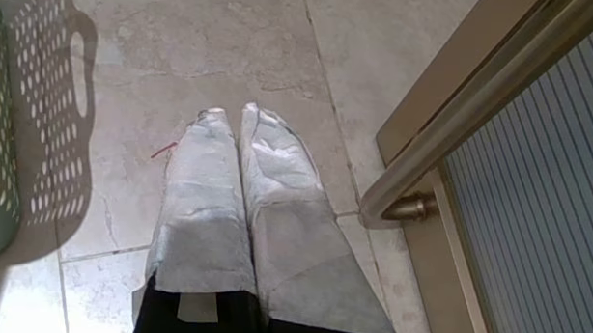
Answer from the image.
Prompt: distance camera the surface at <441, 138>
I need it in centimeters.
Response: roughly 45 cm

Prompt: The surface at <470, 125> or the surface at <330, 52>, farther from camera?
Response: the surface at <330, 52>

Prompt: So how far is the surface at <216, 96> from the surface at <441, 138>? I need it in centimeters.
Response: roughly 35 cm

Prompt: Can you see whether the surface at <396, 291> or the surface at <548, 154> is farther from the camera?
Response: the surface at <396, 291>

Prompt: If I'm looking through this camera, how far away is the surface at <216, 96>? I need it in centimeters.
Response: roughly 73 cm

